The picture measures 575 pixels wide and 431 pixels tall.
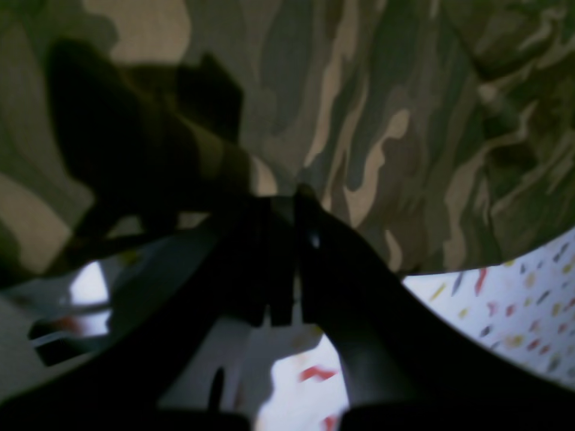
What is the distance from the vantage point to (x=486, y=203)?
0.584ft

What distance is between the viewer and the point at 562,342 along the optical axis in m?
0.267

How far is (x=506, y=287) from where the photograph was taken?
20.5cm

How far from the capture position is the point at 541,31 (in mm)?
162

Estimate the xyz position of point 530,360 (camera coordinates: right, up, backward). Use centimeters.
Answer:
(18.8, -11.1, -24.9)

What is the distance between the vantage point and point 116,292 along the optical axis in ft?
0.312

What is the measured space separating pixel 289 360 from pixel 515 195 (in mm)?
156

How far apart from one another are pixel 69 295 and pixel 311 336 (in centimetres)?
9.4

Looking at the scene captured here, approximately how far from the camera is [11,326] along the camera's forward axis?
8.9 cm

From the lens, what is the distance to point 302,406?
0.152 meters

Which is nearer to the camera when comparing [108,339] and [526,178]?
[108,339]

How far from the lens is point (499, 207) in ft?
0.601

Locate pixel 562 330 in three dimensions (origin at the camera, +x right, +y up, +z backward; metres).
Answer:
(0.221, -0.092, -0.260)

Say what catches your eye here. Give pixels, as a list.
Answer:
- T-shirt (414, 119)

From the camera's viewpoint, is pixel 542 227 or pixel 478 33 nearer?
pixel 478 33

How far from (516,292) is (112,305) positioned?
0.232 m

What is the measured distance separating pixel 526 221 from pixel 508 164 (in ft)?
0.130

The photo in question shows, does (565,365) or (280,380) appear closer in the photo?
(280,380)
